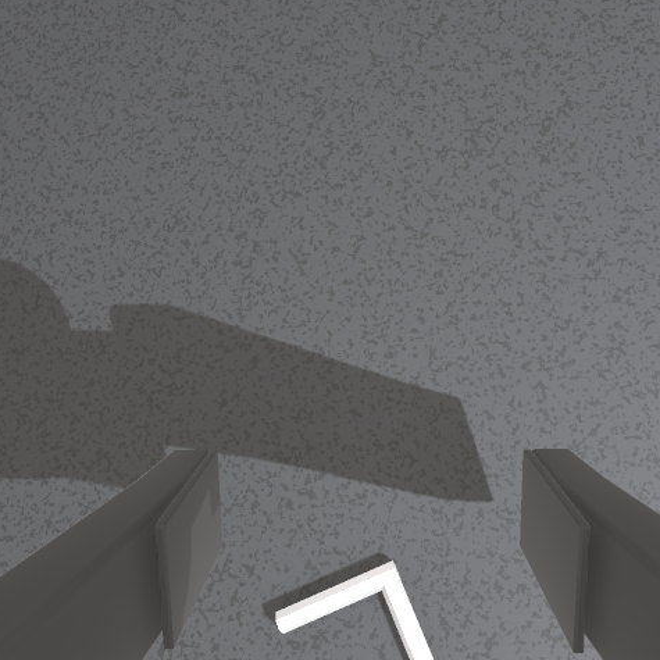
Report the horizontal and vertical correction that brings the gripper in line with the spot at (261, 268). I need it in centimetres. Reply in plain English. 3 cm left and 5 cm up in the gripper's own frame.
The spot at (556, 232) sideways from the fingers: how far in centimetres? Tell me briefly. Something like 5 cm right.
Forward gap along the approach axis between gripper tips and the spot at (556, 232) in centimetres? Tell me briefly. About 4 cm.
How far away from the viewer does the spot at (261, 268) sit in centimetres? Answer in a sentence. That's 16 cm.
